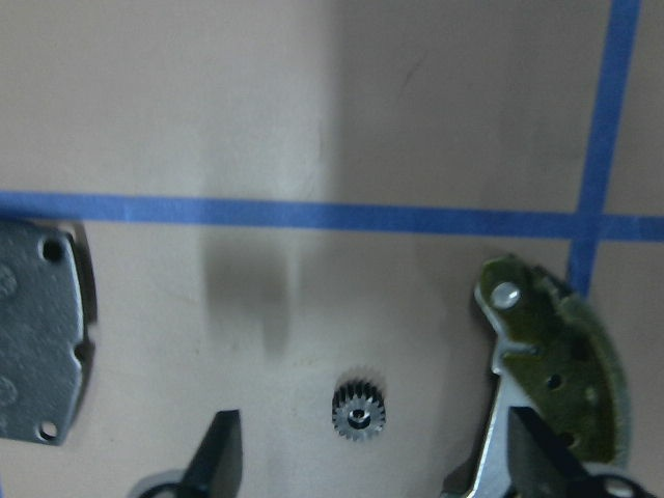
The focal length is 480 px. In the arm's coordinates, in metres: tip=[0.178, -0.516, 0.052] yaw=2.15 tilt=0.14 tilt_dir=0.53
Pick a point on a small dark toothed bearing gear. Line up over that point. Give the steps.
Small dark toothed bearing gear: pixel (358, 407)
Where the gripper would land: (364, 356)
Gap right in the picture ≈ -0.003 m
Gap up in the picture ≈ -0.021 m
Picture right, in the arm's axes = (cos(yaw), sin(yaw)) = (cos(2.15), sin(2.15)) = (-0.547, 0.837)
Picture up, in the arm's axes = (-sin(yaw), cos(yaw)) = (-0.837, -0.547)
Move = gap right × picture right + gap up × picture up = -0.003 × (-0.547, 0.837) + (-0.021) × (-0.837, -0.547) = (0.019, 0.009) m
New position = tip + move = (0.178, -0.516) + (0.019, 0.009) = (0.197, -0.507) m
Length of the move = √(0.019² + 0.009²) = 0.021 m
Lined up already (within 0.02 m)? 0.021 ≥ 0.02, so no
